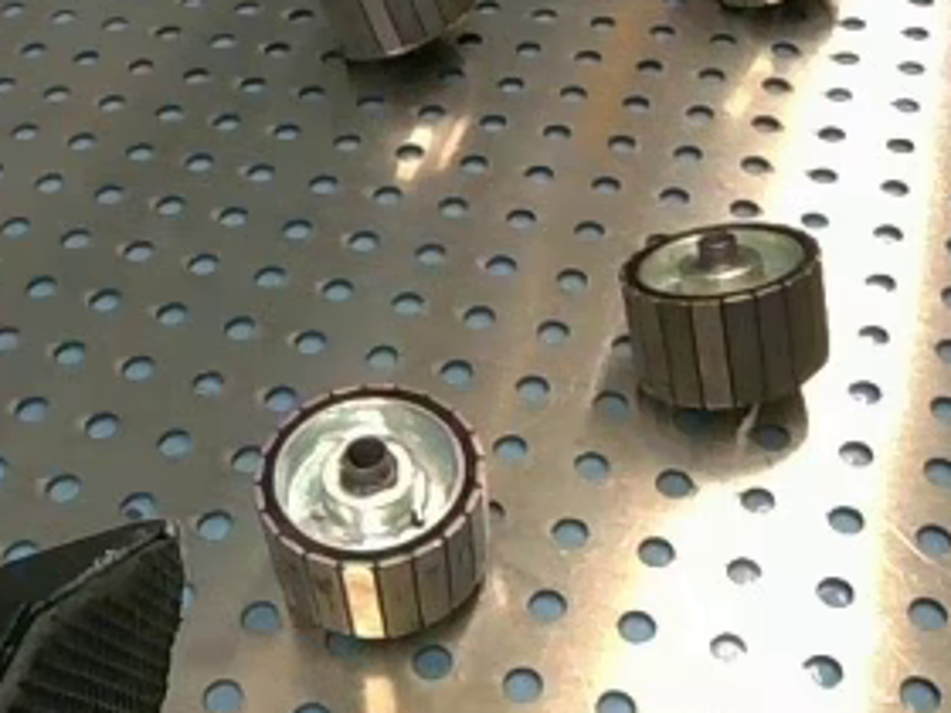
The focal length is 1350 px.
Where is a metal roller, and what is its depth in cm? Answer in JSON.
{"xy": [721, 303], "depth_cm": 23.0}
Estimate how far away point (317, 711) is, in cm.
20.7
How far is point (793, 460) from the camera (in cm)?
23.5
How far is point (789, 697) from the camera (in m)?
0.206
